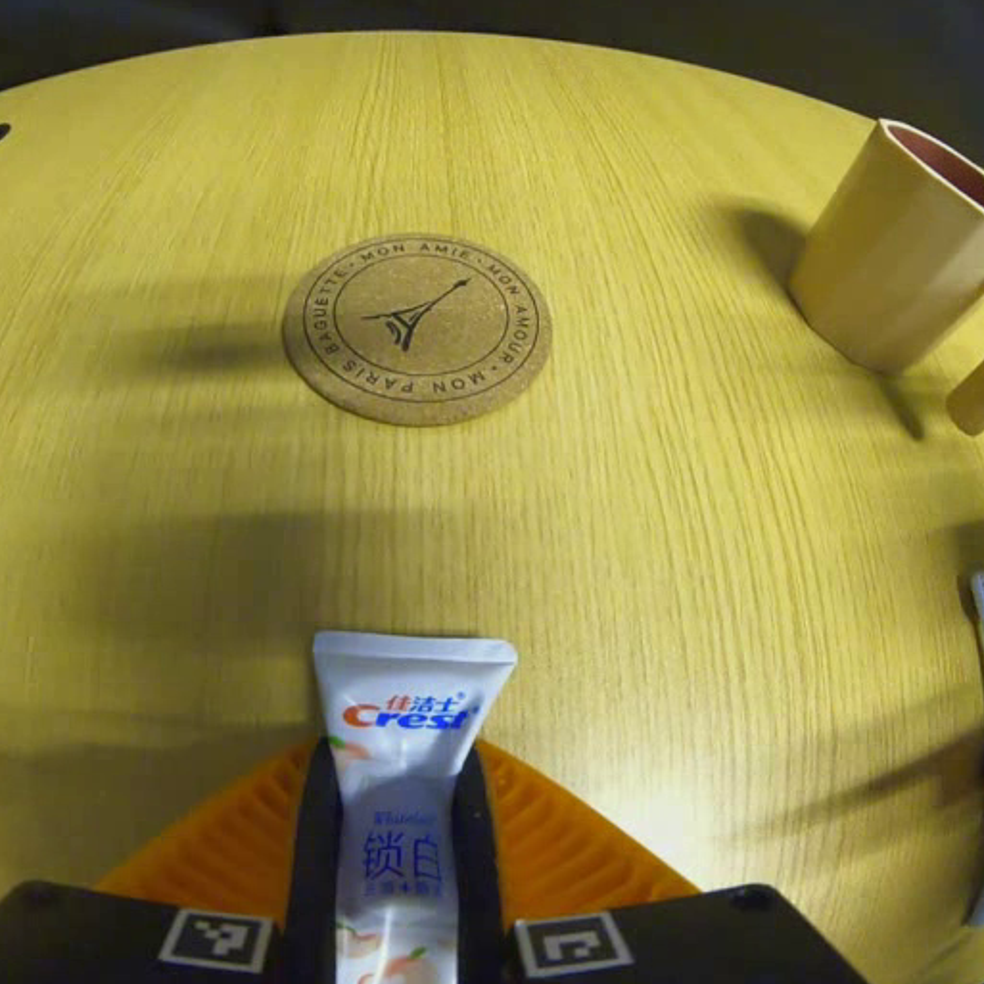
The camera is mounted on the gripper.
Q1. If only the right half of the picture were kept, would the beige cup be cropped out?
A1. No

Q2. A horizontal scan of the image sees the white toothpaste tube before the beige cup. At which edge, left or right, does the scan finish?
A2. Right

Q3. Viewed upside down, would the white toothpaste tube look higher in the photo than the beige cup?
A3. Yes

